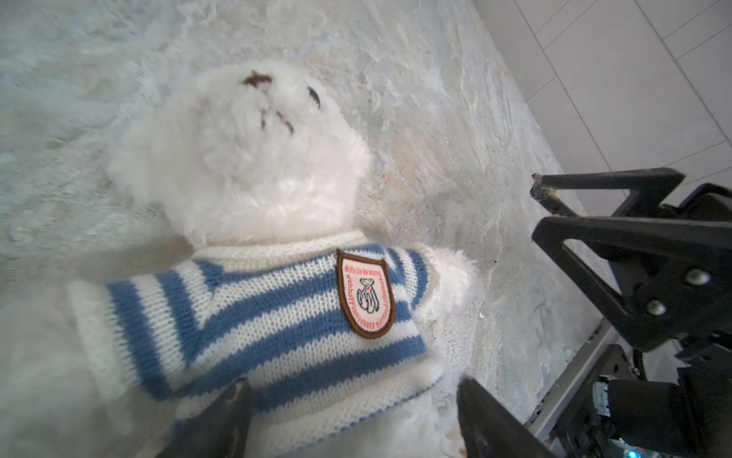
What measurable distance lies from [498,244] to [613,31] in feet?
1.493

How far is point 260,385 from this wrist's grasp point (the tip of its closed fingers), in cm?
3.5

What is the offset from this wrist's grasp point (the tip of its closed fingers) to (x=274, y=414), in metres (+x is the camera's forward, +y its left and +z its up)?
(0.002, 0.029, -0.009)

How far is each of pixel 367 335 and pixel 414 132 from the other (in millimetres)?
271

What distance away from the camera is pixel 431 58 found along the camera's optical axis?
1.289 feet

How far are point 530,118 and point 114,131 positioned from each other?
0.622 m

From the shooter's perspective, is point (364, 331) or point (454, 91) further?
point (454, 91)

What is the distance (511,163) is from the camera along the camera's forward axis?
40.7 cm

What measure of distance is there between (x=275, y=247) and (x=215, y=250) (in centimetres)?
2.6

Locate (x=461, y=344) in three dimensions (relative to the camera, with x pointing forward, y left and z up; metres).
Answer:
(0.247, -0.105, -0.091)

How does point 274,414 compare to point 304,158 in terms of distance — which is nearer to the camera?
point 274,414

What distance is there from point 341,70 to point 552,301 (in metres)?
0.384

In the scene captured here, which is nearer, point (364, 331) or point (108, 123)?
point (364, 331)

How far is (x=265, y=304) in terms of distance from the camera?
0.107 metres

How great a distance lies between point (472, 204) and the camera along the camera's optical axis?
0.326 meters

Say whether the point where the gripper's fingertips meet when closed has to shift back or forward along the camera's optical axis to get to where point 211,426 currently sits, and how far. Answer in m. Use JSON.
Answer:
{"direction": "back", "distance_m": 0.025}

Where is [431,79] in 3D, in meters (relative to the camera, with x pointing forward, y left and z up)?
(0.375, -0.116, 0.226)

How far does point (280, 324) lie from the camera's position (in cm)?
10.6

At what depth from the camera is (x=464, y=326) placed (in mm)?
256

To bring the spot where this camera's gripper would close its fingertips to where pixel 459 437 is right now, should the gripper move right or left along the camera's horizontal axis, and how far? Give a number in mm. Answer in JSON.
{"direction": "right", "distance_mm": 91}

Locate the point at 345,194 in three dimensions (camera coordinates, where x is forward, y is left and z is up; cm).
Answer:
(14.8, 0.5, 2.7)

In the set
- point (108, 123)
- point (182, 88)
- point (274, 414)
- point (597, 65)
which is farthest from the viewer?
point (597, 65)

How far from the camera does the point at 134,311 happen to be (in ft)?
0.304

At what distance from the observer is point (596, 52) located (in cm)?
46.9

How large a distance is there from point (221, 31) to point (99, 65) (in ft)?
0.334

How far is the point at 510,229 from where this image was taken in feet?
1.139

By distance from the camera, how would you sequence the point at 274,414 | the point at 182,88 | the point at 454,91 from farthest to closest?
1. the point at 454,91
2. the point at 182,88
3. the point at 274,414
